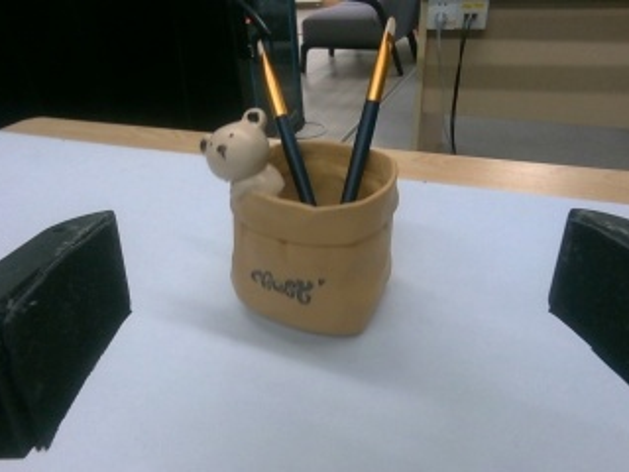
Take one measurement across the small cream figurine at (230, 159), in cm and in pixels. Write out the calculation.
Physical size: about 2.6 cm
Opposite edges: (209, 165), (268, 150)
Apparent size = sqrt((268 - 209)^2 + (165 - 150)^2) = 61 px
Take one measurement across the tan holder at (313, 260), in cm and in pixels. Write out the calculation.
Physical size: about 9.8 cm
Opposite edges: (301, 329), (322, 141)
Apparent size = sqrt((322 - 301)^2 + (329 - 141)^2) = 189 px
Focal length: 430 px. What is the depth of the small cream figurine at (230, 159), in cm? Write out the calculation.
Distance from the camera = focal length * physical size / apparent size = 430 * 2.6 / 61 = 18.3 cm
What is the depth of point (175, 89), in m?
1.378
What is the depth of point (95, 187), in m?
0.376
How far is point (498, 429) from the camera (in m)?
0.164
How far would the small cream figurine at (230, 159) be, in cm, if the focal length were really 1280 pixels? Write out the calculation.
Distance from the camera = focal length * physical size / apparent size = 1280 * 2.6 / 61 = 54.6 cm
